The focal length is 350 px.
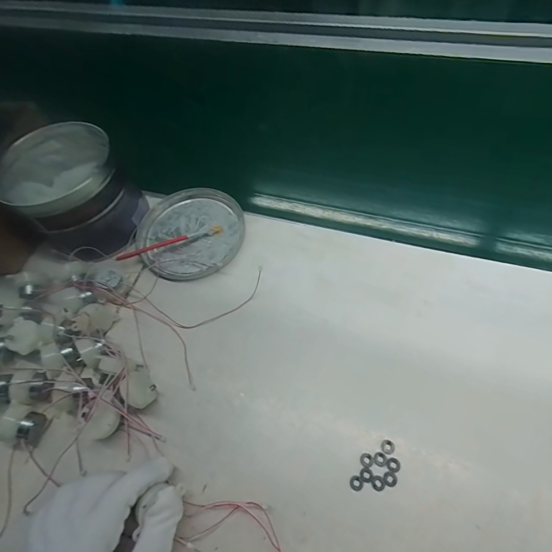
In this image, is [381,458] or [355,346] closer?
[381,458]

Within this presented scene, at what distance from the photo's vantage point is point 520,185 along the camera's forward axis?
0.818 meters

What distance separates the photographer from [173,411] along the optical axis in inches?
12.54

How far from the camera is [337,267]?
0.369m

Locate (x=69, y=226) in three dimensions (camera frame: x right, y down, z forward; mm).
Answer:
(-217, -52, 365)

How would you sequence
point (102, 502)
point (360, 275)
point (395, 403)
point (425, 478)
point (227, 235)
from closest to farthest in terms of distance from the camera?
point (102, 502) < point (425, 478) < point (395, 403) < point (360, 275) < point (227, 235)

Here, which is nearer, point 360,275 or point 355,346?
point 355,346

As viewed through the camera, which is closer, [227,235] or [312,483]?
[312,483]

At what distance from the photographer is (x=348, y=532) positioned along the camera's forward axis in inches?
10.24

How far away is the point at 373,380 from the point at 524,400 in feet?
0.427

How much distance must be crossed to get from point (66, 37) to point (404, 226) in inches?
21.89

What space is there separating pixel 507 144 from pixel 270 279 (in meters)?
0.754

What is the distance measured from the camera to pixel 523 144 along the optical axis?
785 mm

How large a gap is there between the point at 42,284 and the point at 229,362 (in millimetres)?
226

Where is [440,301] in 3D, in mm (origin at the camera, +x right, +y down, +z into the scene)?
(167, 26, 350)

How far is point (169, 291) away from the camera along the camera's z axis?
37.4 centimetres

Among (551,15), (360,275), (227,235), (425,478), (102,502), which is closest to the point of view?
(102,502)

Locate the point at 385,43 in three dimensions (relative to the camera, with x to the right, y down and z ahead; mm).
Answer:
(202, -430, 638)

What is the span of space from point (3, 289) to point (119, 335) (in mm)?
143

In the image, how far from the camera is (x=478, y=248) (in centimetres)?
37.8

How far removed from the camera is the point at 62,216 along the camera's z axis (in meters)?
0.352

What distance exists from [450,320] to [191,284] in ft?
0.889

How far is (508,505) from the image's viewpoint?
26.0cm
